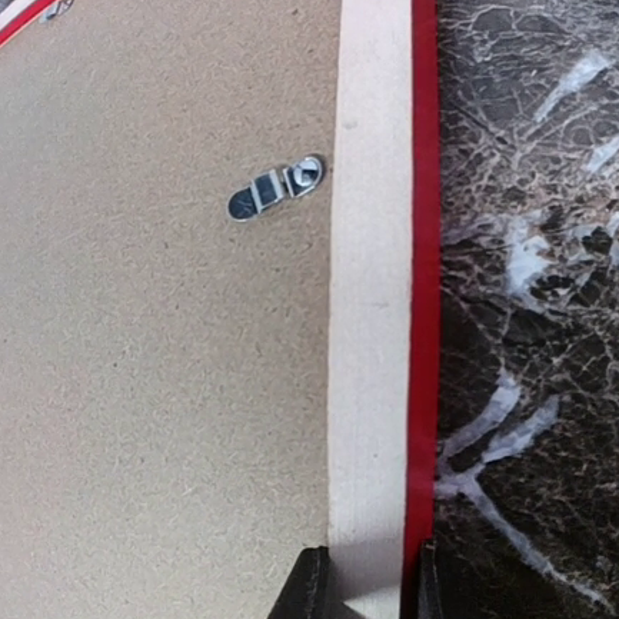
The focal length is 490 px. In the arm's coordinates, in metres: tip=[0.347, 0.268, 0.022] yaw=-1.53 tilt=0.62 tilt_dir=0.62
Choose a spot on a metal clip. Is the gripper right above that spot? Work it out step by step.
Metal clip: at (295, 182)
Spot straight below the gripper: (375, 568)
Offset right in the image ≈ -0.020 m
Offset up in the image ≈ 0.084 m
Image right, in the arm's axes = (cos(yaw), sin(yaw)) = (cos(-1.53), sin(-1.53)) = (0.041, -0.999)
Image up, in the arm's axes = (-sin(yaw), cos(yaw)) = (0.999, 0.041)
Move = offset right · image right + offset up · image up = -0.020 · (0.041, -0.999) + 0.084 · (0.999, 0.041) = (0.083, 0.023) m
Goal = tip + move = (0.347, 0.268) + (0.083, 0.023) = (0.430, 0.291) m
Length of the move = √(0.083² + 0.023²) = 0.086 m
Lined up (within 0.02 m)? 0.086 ≥ 0.02, so no
